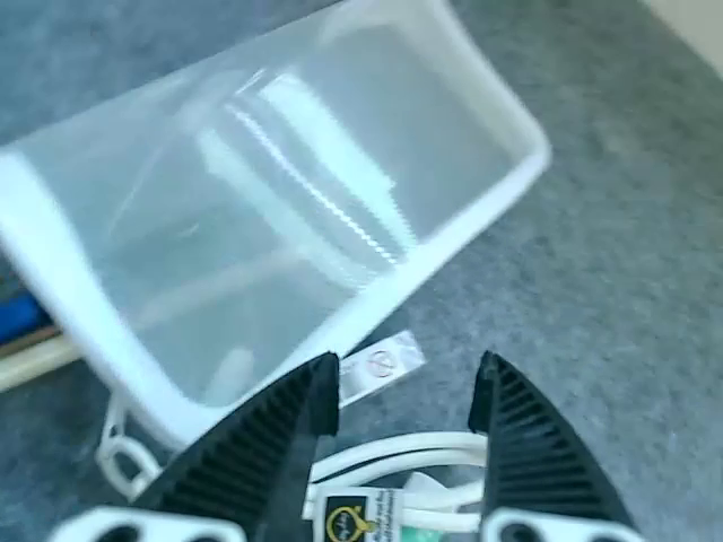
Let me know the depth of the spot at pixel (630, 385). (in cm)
22.5 cm.
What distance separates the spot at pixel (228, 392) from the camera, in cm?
18.7 cm.
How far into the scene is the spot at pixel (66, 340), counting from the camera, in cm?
17.4 cm.
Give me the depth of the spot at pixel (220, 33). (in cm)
24.9 cm.
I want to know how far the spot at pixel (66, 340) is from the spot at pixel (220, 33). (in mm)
162 mm.
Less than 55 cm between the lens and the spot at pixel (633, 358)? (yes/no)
Yes.
